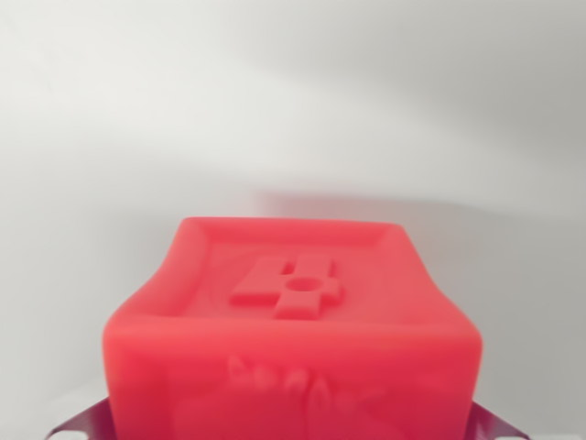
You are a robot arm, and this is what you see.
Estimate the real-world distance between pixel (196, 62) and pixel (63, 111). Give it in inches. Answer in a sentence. Pixel (196, 62) and pixel (63, 111) sit about 1.6 in from each other.
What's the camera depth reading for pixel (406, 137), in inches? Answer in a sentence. From the lens, pixel (406, 137) is about 5.3 in away.
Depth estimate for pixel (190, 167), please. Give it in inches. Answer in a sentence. Pixel (190, 167) is at a depth of 5.4 in.
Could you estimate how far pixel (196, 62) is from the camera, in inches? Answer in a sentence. In this image, the depth of pixel (196, 62) is roughly 5.1 in.
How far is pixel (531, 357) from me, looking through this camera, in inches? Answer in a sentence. Relative to the camera, pixel (531, 357) sits at a depth of 6.1 in.
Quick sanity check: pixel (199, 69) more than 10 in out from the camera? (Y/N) N
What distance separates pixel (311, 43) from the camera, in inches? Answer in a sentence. Looking through the camera, pixel (311, 43) is about 5.0 in away.
